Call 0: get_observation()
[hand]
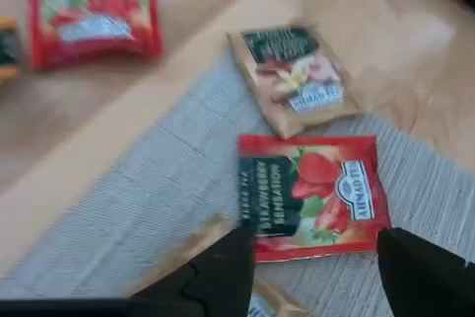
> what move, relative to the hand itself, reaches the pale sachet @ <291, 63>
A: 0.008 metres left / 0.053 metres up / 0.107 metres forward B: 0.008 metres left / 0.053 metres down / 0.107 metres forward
A: 0.008 metres left / 0.053 metres up / 0.107 metres forward
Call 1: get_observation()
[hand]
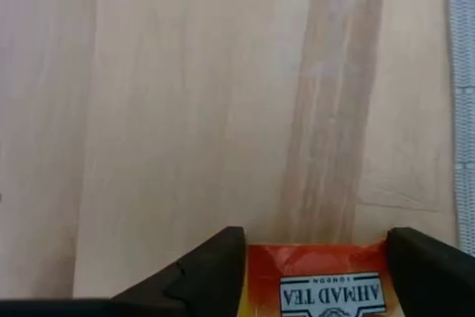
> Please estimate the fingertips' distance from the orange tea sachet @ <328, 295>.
0.021 metres.
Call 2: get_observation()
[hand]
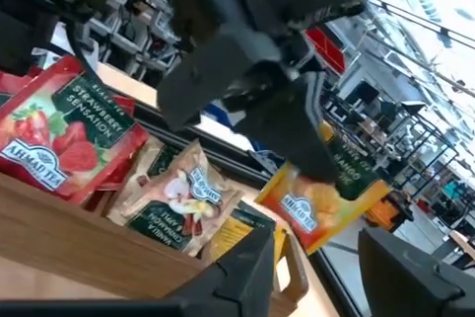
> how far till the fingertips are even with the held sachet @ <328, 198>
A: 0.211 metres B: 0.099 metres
B: 0.099 metres
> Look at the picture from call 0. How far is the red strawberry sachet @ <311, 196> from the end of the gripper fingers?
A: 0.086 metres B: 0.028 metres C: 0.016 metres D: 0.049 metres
D: 0.049 metres
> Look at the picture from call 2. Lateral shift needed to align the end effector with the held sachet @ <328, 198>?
0.017 metres right.
